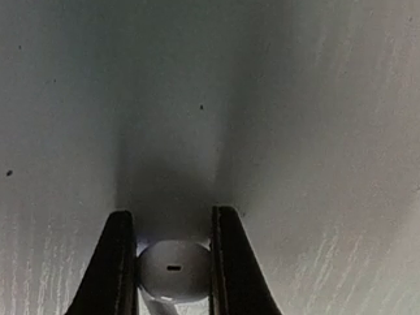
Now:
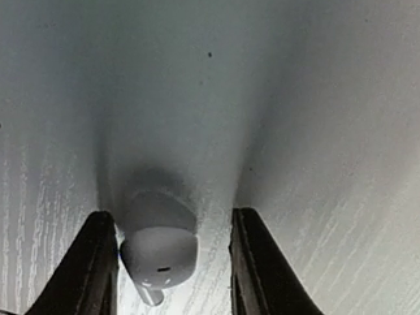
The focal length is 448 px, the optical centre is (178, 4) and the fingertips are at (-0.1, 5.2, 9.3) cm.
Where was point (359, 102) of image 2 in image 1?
[344, 147]
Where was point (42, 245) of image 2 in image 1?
[48, 288]
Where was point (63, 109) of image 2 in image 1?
[69, 158]
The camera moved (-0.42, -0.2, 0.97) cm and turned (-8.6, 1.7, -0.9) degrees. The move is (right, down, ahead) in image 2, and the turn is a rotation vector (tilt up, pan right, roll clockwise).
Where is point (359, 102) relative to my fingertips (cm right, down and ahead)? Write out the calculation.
In image 1: (344, 147)
Lens distortion: large, but it has little effect on this depth
With the camera's turn undone = (344, 147) rotated by (8.6, -1.7, 0.9) degrees = (322, 77)
Disparity in x = 322 - 359 = -37 px
Pixels from centre = 322 - 178 = 144 px
Depth = (focal length * move right - pixels from centre * move ahead) / disparity = (448 * (-0.42) - 144 * 0.97) / (-37) = (-188.16 - 139.68) / (-37) = -327.84 / (-37) = 8.9 cm
Right of the camera ~ 3.9 cm
Down from the camera ~ 2.1 cm
Offset = (right, down, depth) - fingertips = (3.9, 2.1, 8.9) - (-0.1, 5.2, 9.3) = (4.0, -3.1, -0.4) cm
Would closing now pinch that exact spot? no
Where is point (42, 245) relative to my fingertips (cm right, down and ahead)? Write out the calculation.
In image 1: (48, 288)
Lens distortion: too large to triangulate
Depth by eye ~ 10.2 cm
Right of the camera ~ -3.6 cm
Down from the camera ~ 6.3 cm
Offset = (right, down, depth) - fingertips = (-3.6, 6.3, 10.2) - (-0.1, 5.2, 9.3) = (-3.5, 1.1, 0.9) cm
Would closing now pinch that exact spot? maybe
